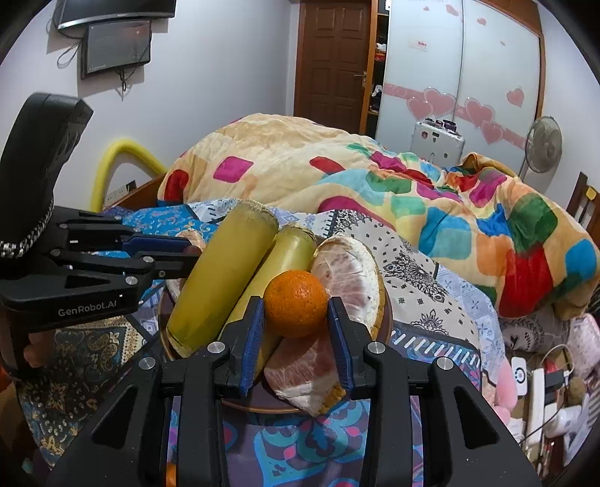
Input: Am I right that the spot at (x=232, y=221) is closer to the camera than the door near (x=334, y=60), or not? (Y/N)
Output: Y
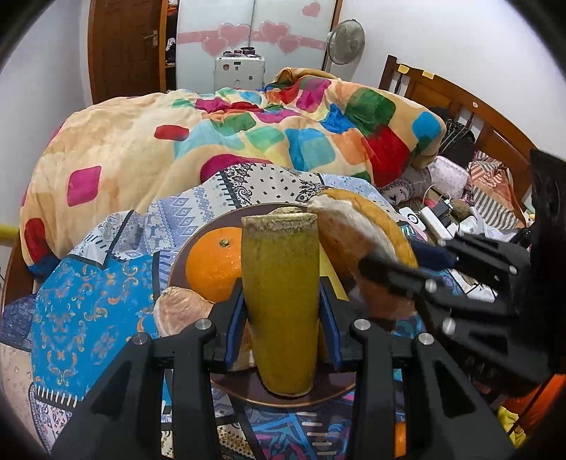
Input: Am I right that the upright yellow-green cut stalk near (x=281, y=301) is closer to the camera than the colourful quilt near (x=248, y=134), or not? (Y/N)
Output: Y
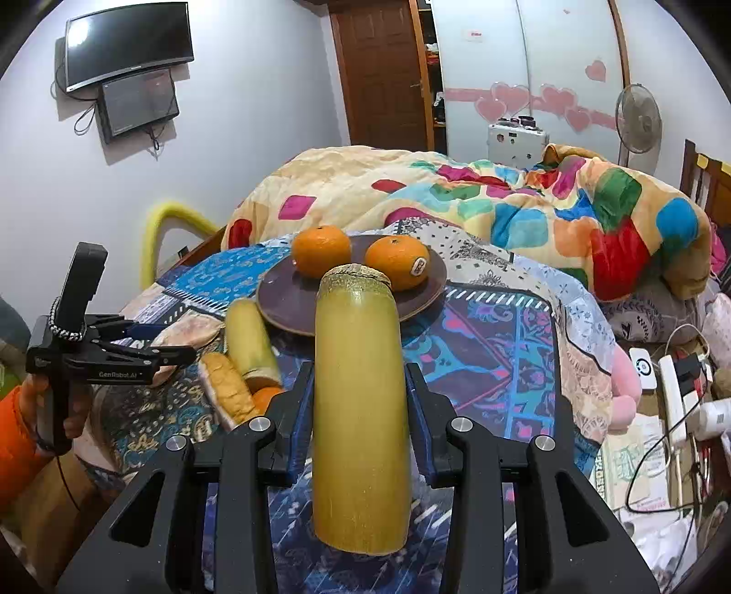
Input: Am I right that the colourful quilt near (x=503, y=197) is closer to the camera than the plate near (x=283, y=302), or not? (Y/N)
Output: N
